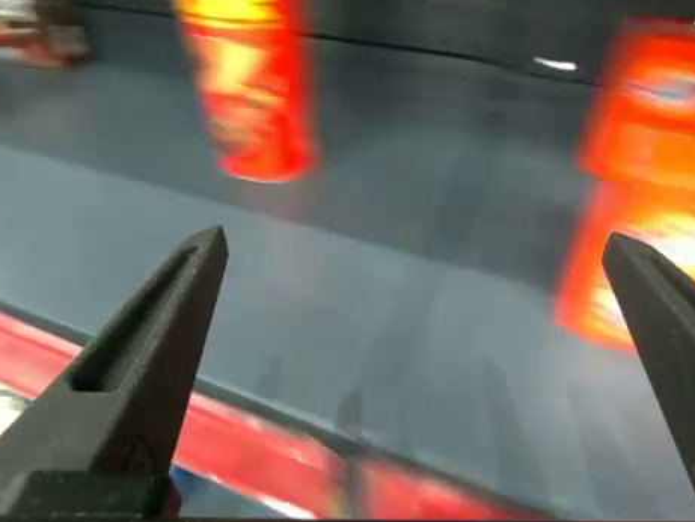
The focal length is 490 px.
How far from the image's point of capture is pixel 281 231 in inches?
14.43

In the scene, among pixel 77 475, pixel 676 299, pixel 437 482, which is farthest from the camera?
pixel 437 482

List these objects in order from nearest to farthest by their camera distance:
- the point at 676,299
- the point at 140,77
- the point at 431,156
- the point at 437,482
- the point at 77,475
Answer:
the point at 77,475 → the point at 676,299 → the point at 437,482 → the point at 431,156 → the point at 140,77

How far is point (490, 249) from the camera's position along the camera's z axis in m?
0.344

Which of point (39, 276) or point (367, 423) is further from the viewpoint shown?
point (39, 276)

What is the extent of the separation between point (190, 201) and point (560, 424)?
306mm

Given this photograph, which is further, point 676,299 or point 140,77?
point 140,77

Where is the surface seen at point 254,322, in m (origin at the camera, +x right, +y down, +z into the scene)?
(-0.056, 0.037, 0.305)

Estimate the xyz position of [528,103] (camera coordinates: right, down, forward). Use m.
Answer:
(0.177, -0.154, 0.468)

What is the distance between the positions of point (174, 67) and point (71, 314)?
1.104ft

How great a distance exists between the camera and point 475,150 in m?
0.430

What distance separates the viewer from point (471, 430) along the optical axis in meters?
0.247

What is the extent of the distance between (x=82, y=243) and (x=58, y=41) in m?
0.303

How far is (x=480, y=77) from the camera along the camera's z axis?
1.549 ft

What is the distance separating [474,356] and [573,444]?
0.223 ft

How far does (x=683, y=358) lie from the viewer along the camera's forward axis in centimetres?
8.5

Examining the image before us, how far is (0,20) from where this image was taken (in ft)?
1.722

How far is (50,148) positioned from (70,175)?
2.12 inches

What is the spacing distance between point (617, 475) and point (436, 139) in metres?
0.308

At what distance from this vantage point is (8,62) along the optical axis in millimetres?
570

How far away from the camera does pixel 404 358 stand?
0.281 m

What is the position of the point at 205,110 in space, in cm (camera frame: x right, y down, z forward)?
(-13.8, -14.8, 49.4)
